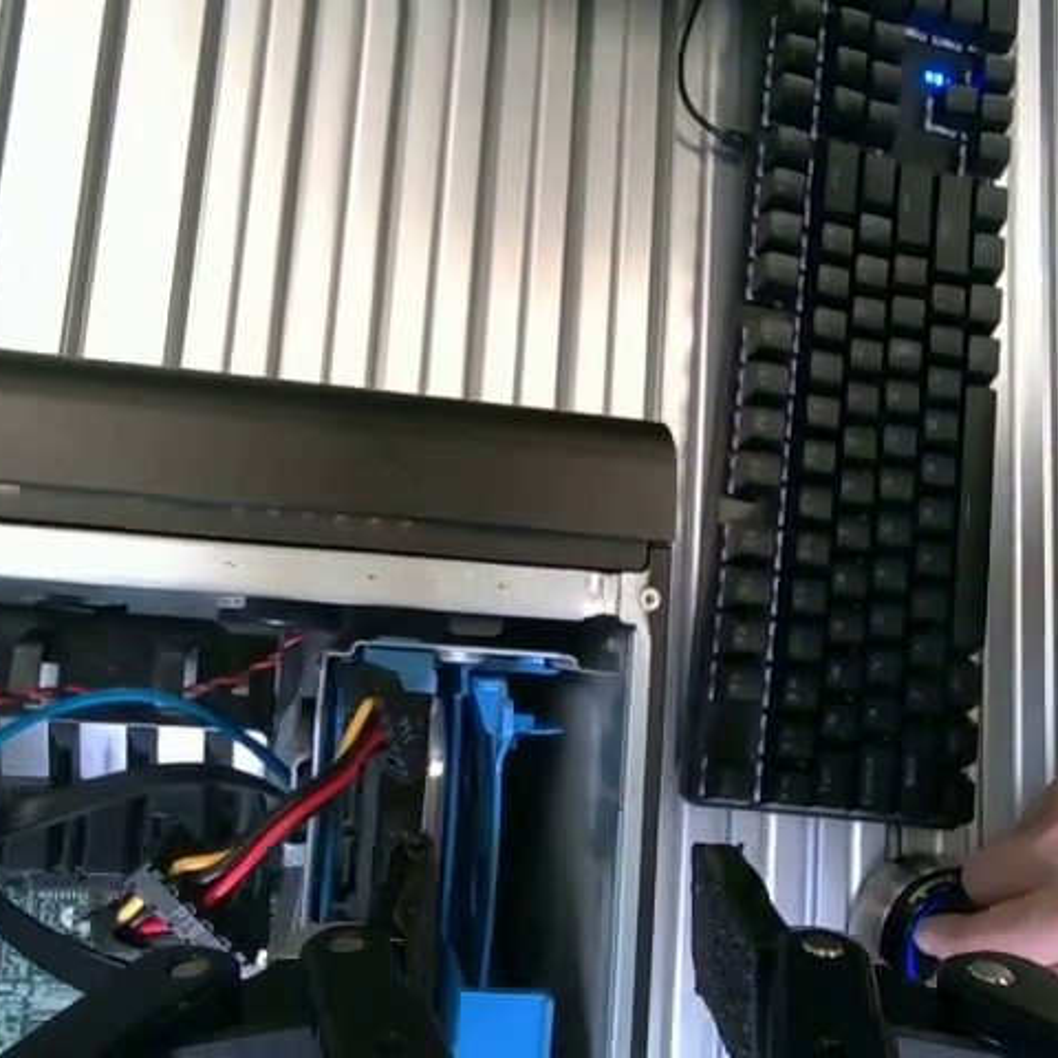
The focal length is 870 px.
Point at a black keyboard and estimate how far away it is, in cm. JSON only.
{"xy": [845, 627], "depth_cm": 35.0}
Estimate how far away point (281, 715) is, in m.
0.25
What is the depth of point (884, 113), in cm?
37.9
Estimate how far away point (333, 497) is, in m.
0.18
